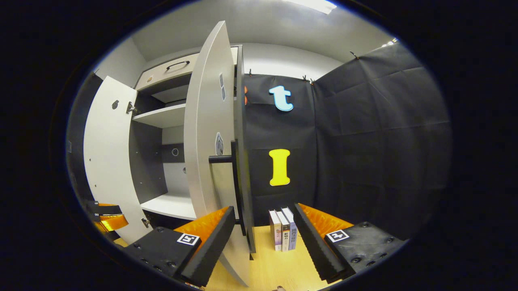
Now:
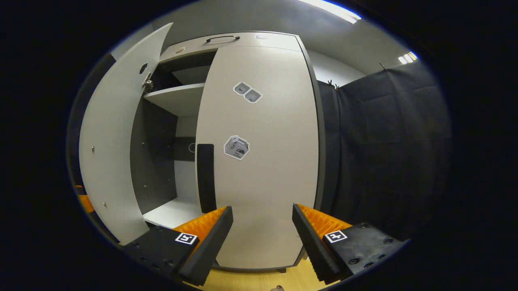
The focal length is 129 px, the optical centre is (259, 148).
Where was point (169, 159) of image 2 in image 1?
[158, 162]
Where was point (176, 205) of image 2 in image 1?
[168, 198]
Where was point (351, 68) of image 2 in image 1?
[331, 60]
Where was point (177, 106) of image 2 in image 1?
[160, 121]
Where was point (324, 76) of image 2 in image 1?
[300, 72]
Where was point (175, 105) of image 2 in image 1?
[159, 121]
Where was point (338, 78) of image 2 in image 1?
[315, 72]
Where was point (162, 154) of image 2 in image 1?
[152, 159]
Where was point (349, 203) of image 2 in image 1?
[329, 194]
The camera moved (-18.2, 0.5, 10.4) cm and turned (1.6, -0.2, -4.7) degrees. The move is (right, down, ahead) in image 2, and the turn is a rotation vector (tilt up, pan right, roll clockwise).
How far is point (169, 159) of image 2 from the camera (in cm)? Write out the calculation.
Match in image 1: (158, 162)
Lens distortion: too large to triangulate
Depth ~ 45.0 cm
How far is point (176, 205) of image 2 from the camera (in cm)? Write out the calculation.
Match in image 1: (168, 198)
Lens distortion: too large to triangulate
Depth ~ 40.3 cm
